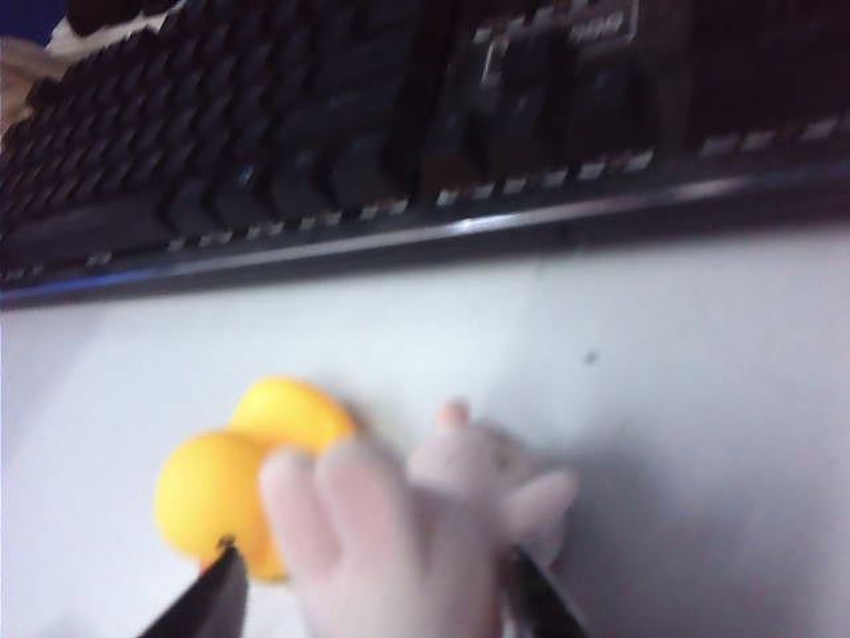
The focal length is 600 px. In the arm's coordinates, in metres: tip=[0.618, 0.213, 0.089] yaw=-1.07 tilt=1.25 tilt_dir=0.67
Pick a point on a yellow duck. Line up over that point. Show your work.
Yellow duck: pixel (219, 499)
Going straight down, the gripper lands at: (376, 552)
Gap right in the picture ≈ -0.043 m
Gap up in the picture ≈ 0.018 m
Picture right, in the arm's axes = (cos(yaw), sin(yaw)) = (cos(-1.07), sin(-1.07)) = (0.480, -0.877)
Picture up, in the arm's axes = (-sin(yaw), cos(yaw)) = (0.877, 0.480)
Move = gap right · picture right + gap up · picture up = -0.043 · (0.480, -0.877) + 0.018 · (0.877, 0.480) = (-0.005, 0.046) m
Goal = tip + move = (0.618, 0.213) + (-0.005, 0.046) = (0.613, 0.259) m
Distance to move = √((-0.005)² + 0.046²) = 0.046 m
Lined up to begin with (within 0.02 m)? 0.046 ≥ 0.02, so no
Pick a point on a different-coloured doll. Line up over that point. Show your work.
Different-coloured doll: pixel (426, 525)
Going straight down, the gripper lands at: (376, 552)
Gap right in the picture ≈ 0.013 m
Gap up in the picture ≈ 0.001 m
Picture right, in the arm's axes = (cos(yaw), sin(yaw)) = (cos(-1.07), sin(-1.07)) = (0.480, -0.877)
Picture up, in the arm's axes = (-sin(yaw), cos(yaw)) = (0.877, 0.480)
Move = gap right · picture right + gap up · picture up = 0.013 · (0.480, -0.877) + 0.001 · (0.877, 0.480) = (0.007, -0.011) m
Goal = tip + move = (0.618, 0.213) + (0.007, -0.011) = (0.625, 0.202) m
Distance to move = √(0.007² + (-0.011)²) = 0.013 m
Lined up to begin with (within 0.02 m)? 0.013 < 0.02, so yes
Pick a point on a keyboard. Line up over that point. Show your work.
Keyboard: pixel (332, 148)
Going straight down, the gripper lands at: (376, 552)
Gap right in the picture ≈ -0.023 m
Gap up in the picture ≈ 0.115 m
Picture right, in the arm's axes = (cos(yaw), sin(yaw)) = (cos(-1.07), sin(-1.07)) = (0.480, -0.877)
Picture up, in the arm's axes = (-sin(yaw), cos(yaw)) = (0.877, 0.480)
Move = gap right · picture right + gap up · picture up = -0.023 · (0.480, -0.877) + 0.115 · (0.877, 0.480) = (0.090, 0.075) m
Goal = tip + move = (0.618, 0.213) + (0.090, 0.075) = (0.708, 0.288) m
Distance to move = √(0.090² + 0.075²) = 0.117 m
Lined up to begin with (within 0.02 m)? 0.117 ≥ 0.02, so no
